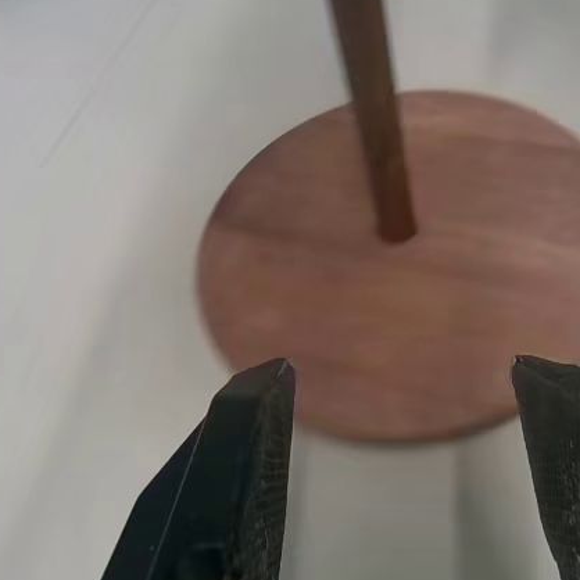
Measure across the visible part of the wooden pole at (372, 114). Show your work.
Real size: about 1.0 cm
Endpoints: (356, 117), (397, 111)
Size in pixels = sqrt((397 - 356)^2 + (117 - 111)^2) = 41 px
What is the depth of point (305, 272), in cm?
17.5
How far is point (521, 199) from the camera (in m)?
0.176
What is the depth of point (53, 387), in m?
0.185
